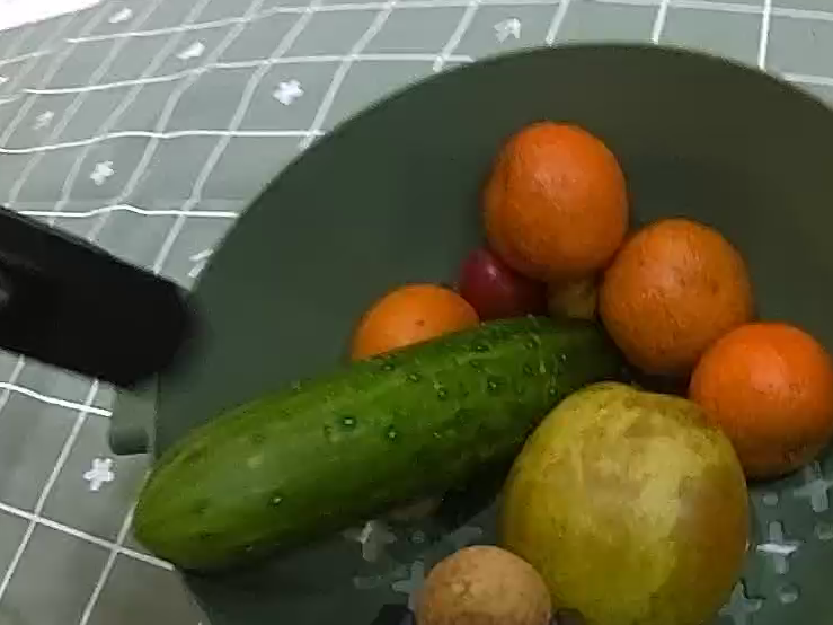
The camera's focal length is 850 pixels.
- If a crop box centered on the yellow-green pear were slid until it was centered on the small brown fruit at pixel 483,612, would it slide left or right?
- left
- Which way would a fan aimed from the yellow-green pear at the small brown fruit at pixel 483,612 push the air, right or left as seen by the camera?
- left
